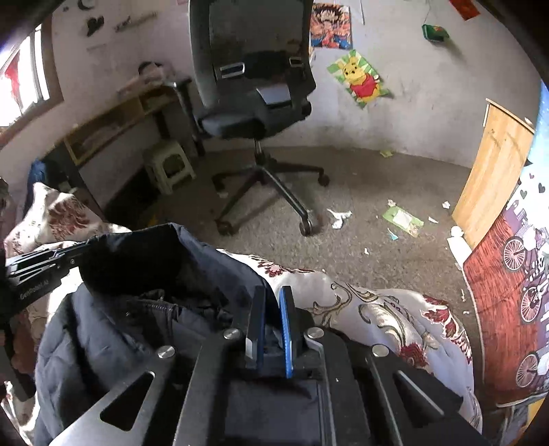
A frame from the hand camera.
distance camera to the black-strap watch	not in this picture
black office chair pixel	x=254, y=86
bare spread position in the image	no bare spread in view
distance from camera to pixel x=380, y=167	122.3 centimeters
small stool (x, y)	x=168, y=165
